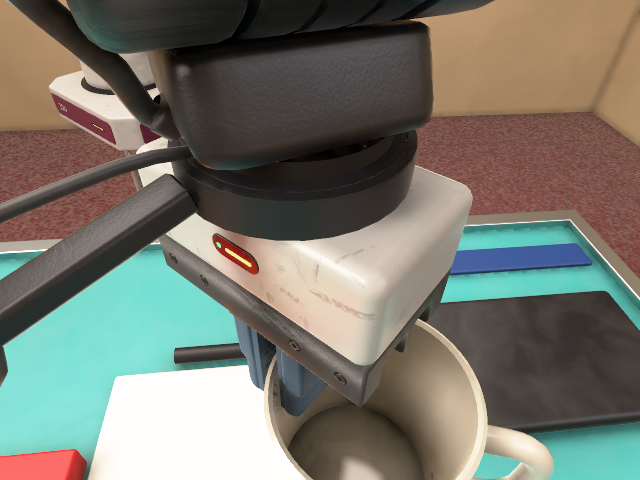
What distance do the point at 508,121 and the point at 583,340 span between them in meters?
2.35

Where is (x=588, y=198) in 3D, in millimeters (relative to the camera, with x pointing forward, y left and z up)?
(1906, -1214, 188)

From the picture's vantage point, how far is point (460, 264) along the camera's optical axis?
53.3 cm

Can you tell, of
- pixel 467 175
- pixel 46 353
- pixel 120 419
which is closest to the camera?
pixel 120 419

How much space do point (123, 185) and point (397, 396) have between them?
195.6cm

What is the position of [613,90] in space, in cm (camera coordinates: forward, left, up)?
(242.6, -168.9, 86.0)

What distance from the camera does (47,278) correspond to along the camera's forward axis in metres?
0.09

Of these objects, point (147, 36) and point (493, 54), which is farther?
point (493, 54)

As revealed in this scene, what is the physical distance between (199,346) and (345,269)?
369 mm

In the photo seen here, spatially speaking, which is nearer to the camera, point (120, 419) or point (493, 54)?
point (120, 419)

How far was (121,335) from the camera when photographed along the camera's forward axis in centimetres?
45.2

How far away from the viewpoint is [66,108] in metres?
1.00

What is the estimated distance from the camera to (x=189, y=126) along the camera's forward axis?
0.09 m

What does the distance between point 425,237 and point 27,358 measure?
0.47 m

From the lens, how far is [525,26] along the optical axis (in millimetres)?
2221

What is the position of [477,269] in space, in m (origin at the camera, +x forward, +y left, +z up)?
(0.527, -0.197, -0.037)

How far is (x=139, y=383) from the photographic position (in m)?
0.40

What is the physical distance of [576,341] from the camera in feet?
1.43

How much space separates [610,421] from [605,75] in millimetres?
2746

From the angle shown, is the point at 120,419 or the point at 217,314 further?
the point at 217,314

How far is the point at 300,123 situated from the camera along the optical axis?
9.3 cm

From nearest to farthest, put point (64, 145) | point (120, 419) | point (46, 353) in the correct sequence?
point (120, 419) → point (46, 353) → point (64, 145)

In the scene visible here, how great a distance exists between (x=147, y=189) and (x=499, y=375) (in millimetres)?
396
